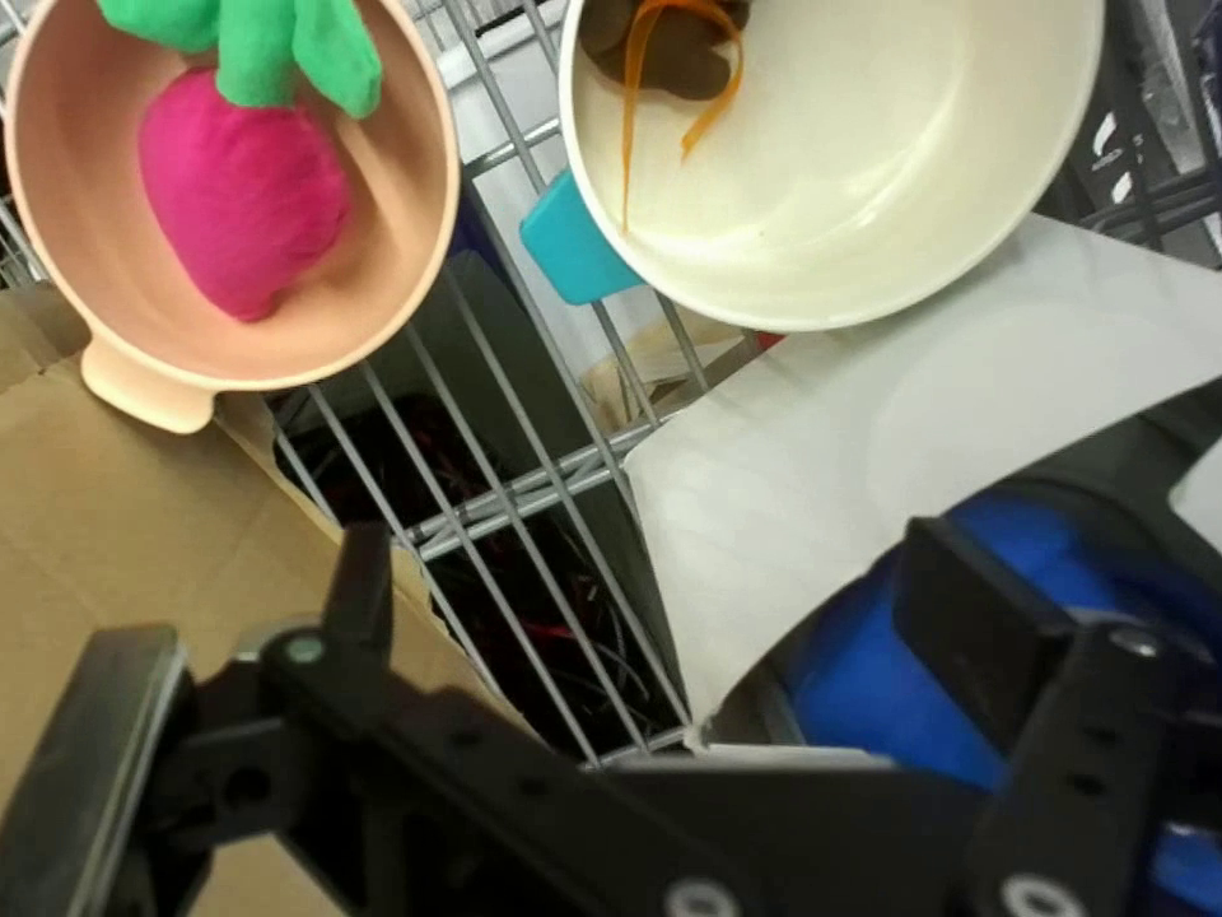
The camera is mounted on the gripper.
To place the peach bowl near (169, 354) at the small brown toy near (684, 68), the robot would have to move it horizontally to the right in the image.
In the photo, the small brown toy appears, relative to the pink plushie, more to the right.
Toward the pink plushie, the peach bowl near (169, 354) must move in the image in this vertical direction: up.
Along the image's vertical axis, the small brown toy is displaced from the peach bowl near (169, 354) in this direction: up.
